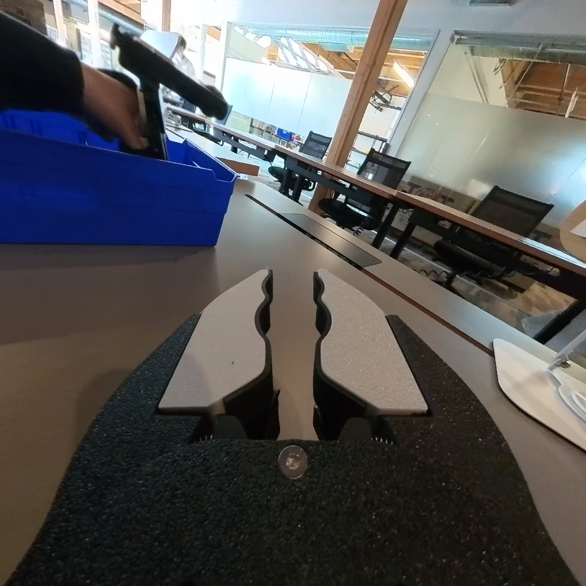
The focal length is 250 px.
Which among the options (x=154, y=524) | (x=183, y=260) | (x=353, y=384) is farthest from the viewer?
(x=183, y=260)

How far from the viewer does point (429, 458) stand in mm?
52

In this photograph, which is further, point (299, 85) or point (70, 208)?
point (299, 85)

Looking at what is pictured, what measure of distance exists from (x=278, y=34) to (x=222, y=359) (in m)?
6.40

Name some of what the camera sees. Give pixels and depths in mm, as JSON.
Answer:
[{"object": "dark recessed panel", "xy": [330, 234], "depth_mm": 582}, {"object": "blue bin", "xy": [111, 203], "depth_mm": 250}, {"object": "grey table", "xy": [95, 301], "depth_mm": 206}]

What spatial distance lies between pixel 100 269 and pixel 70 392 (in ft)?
0.45

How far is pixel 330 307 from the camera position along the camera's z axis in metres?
0.10

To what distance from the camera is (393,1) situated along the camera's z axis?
6.880 feet

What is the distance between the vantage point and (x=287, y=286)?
1.061 feet

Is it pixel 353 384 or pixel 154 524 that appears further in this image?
pixel 353 384

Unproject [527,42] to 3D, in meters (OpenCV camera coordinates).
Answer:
(2.421, -2.581, 2.534)

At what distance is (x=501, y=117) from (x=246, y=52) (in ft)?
16.16

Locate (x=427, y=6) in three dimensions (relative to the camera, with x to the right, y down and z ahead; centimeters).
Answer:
(162.3, -346.6, 297.5)

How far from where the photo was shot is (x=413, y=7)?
3065 millimetres

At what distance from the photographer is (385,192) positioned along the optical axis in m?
1.61

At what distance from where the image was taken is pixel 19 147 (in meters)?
0.19

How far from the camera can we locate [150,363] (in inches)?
2.89

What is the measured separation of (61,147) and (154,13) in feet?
23.40
